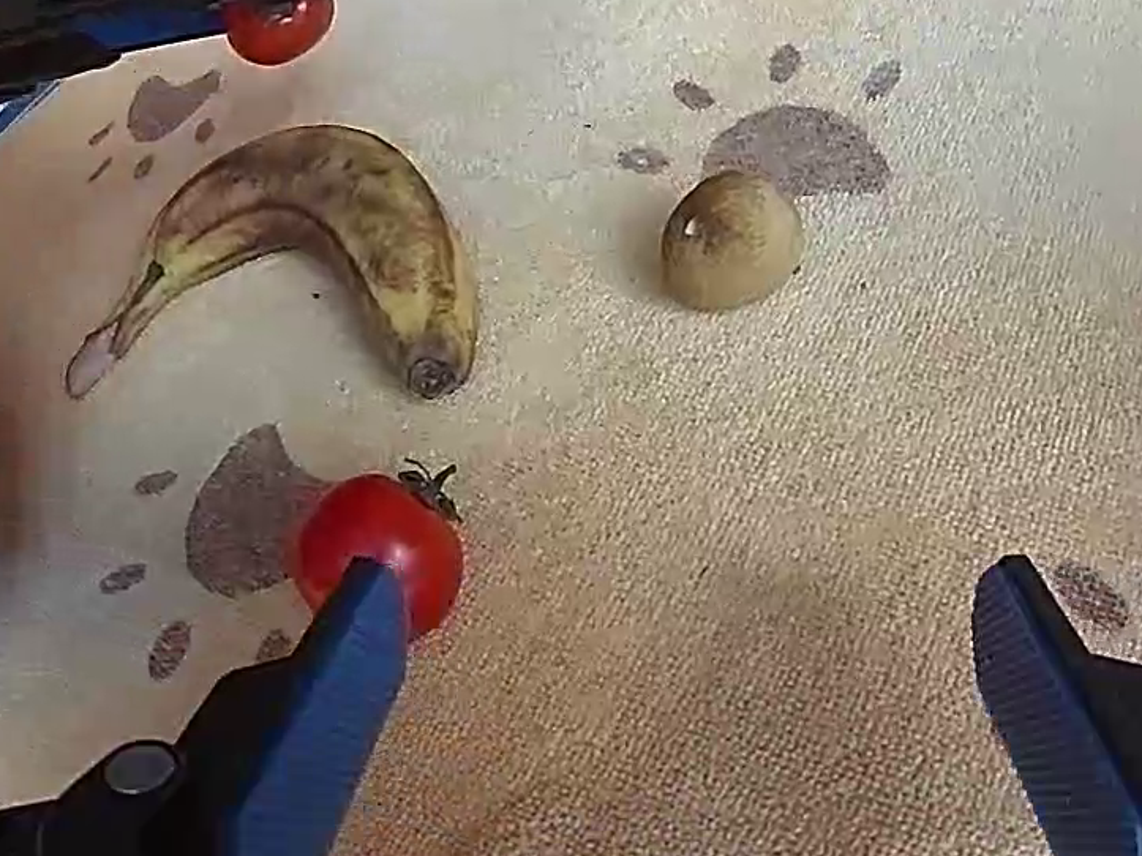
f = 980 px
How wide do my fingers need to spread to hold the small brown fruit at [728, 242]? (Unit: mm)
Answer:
around 30 millimeters
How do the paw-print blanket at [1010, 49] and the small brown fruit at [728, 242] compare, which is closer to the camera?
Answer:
the small brown fruit
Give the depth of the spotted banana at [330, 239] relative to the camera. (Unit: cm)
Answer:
around 20.9 centimeters
